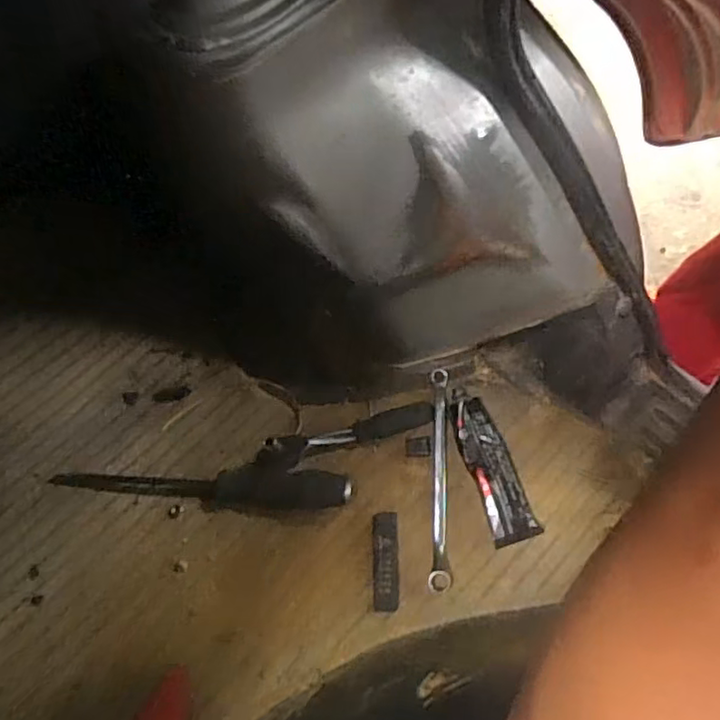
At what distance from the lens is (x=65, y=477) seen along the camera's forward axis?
0.55 metres

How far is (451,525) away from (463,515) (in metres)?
0.01

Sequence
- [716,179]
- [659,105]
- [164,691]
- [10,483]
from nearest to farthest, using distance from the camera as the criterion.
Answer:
[164,691], [10,483], [659,105], [716,179]

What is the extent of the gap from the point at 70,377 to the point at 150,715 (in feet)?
1.00

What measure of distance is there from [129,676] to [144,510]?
0.430 feet

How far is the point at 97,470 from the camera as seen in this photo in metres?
0.54

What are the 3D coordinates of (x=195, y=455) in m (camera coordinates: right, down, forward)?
(-0.149, 0.087, 0.548)

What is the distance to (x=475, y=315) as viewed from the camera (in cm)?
54.6

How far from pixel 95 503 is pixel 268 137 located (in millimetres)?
351

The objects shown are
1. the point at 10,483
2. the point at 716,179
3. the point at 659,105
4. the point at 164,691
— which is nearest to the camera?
the point at 164,691

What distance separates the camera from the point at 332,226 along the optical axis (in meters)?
0.47

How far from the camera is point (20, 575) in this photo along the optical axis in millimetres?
518

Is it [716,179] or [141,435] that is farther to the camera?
[716,179]

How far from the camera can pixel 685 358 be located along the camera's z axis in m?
0.91

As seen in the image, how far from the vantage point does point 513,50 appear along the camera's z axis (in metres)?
0.45

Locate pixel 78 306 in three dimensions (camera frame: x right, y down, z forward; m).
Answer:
(-0.272, -0.051, 0.582)

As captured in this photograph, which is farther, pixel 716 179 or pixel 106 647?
pixel 716 179

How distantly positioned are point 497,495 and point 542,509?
5.1 centimetres

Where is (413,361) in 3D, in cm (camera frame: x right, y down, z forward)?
(5.0, 0.1, 56.6)

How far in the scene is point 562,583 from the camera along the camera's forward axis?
0.50 metres

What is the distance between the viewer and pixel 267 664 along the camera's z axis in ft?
1.61

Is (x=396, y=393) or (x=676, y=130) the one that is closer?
(x=396, y=393)

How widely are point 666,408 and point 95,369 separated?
63.1 cm
